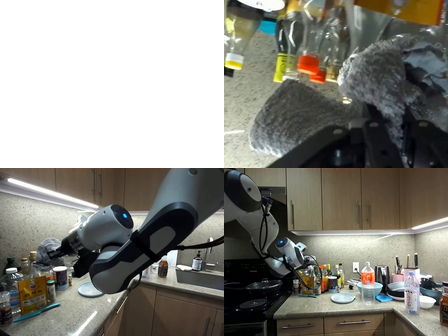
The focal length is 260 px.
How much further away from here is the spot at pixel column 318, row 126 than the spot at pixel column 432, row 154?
About 6.3 cm.

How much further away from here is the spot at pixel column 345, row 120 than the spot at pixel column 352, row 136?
About 3.9 cm.

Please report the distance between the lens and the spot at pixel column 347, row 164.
That's 12.1 cm.

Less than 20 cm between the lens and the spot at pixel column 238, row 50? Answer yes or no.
no

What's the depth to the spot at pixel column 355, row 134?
The spot at pixel column 355, row 134 sits about 12.6 cm away.

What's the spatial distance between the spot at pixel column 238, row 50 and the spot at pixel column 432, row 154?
38.0 cm or so.

